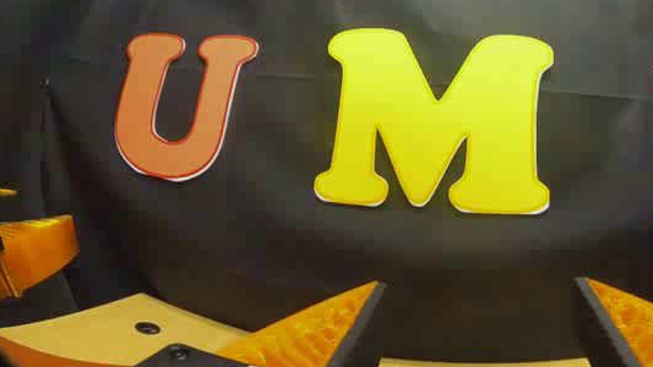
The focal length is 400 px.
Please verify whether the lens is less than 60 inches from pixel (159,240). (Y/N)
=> Y.
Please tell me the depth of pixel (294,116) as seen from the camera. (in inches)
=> 26
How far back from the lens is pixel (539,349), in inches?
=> 23
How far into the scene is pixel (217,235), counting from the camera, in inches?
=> 28
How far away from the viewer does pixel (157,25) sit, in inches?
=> 29
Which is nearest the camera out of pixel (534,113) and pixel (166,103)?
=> pixel (534,113)
